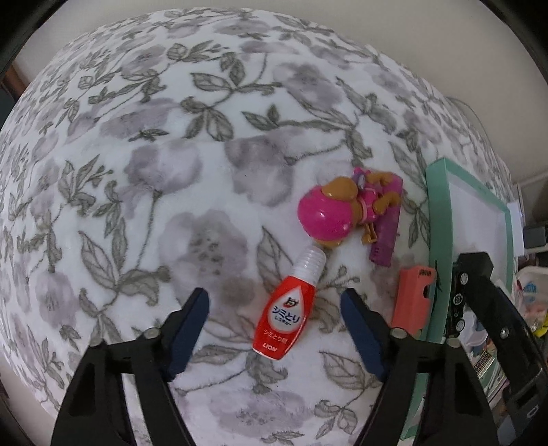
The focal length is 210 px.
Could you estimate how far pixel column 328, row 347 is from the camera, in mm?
137 millimeters
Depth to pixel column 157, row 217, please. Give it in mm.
132 millimeters
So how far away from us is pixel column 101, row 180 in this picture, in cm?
12.7 centimeters
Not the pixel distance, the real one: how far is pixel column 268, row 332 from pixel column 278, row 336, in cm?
0.7 centimeters
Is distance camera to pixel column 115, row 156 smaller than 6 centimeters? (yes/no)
no
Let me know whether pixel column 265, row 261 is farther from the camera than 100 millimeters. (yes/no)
yes
